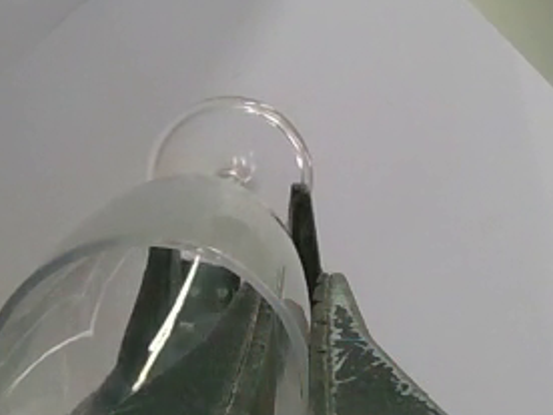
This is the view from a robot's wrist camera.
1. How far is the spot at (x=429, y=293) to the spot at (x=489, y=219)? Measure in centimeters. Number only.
11.0
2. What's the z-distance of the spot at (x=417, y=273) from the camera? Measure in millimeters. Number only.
886
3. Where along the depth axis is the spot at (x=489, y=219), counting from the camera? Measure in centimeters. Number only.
88.3
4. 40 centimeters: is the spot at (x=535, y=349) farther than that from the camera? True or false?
true
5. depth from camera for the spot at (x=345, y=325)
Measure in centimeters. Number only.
11.5
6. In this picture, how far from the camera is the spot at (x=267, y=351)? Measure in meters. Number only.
0.108
